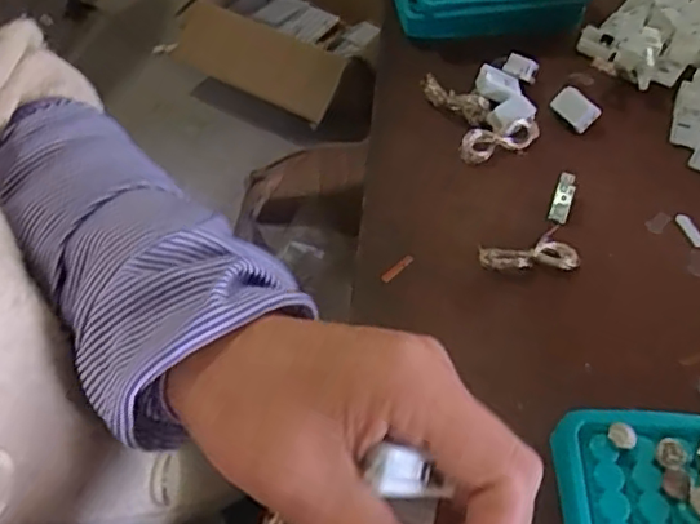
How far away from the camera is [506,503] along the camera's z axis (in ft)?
0.69

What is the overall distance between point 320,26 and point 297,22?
3.09 inches

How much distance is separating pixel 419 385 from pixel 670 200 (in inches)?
11.13

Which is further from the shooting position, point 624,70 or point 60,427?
point 624,70

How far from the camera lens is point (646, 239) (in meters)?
0.41

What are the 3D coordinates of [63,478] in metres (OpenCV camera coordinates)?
(-0.101, 0.076, 0.268)

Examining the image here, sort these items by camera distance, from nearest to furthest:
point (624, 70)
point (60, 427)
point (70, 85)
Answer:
point (60, 427), point (70, 85), point (624, 70)

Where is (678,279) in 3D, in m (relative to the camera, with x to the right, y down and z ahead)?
(0.184, 0.009, 0.396)

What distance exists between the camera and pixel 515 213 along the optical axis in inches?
16.47

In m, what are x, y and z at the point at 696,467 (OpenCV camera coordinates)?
(0.142, 0.083, 0.297)

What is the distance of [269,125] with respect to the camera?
5.016ft

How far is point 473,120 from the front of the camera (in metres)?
0.46

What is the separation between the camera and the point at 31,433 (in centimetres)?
25.4

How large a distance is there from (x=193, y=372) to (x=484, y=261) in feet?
0.65

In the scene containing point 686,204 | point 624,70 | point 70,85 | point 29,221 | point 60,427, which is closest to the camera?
point 60,427

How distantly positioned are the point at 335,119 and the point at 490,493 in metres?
1.48

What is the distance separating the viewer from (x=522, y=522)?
0.21 m

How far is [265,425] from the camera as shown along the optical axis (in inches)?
8.88

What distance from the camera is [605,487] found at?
296 mm

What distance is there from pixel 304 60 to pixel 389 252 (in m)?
1.07

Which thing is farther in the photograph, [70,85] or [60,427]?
[70,85]

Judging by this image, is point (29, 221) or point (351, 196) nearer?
point (29, 221)

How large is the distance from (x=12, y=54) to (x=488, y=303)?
27.2cm
